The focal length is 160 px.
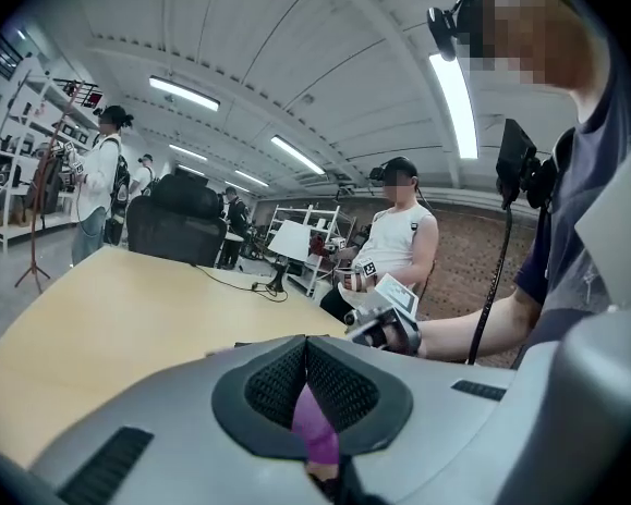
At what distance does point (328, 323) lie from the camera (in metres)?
0.668

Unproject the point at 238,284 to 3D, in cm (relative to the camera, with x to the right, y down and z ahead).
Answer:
(-36.1, 15.0, 71.4)

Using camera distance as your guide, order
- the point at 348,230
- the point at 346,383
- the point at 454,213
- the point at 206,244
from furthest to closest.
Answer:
1. the point at 348,230
2. the point at 454,213
3. the point at 206,244
4. the point at 346,383

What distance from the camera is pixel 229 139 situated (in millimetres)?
3245

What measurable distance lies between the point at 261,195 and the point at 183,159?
3059 millimetres

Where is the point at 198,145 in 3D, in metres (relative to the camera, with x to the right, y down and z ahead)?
(-3.378, -3.222, 3.715)

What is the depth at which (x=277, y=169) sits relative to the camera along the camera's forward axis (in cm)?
440.1

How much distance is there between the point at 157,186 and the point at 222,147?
14.887 feet

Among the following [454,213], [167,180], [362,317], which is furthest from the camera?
[454,213]

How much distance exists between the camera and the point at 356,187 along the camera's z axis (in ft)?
11.861

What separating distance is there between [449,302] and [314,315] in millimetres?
2542

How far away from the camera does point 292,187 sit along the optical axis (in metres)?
4.957

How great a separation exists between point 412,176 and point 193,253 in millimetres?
1164

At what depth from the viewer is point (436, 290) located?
2297 millimetres

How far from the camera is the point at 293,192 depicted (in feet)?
16.765

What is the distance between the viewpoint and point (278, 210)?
4.982m

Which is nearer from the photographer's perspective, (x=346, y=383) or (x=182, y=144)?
(x=346, y=383)

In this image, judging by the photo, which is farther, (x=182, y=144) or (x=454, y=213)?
(x=182, y=144)

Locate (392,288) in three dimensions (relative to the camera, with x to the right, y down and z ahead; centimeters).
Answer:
(10.9, 5.1, 21.9)

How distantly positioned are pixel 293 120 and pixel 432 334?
3053 millimetres

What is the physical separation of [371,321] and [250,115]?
3.611 metres

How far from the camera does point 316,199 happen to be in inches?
187.60
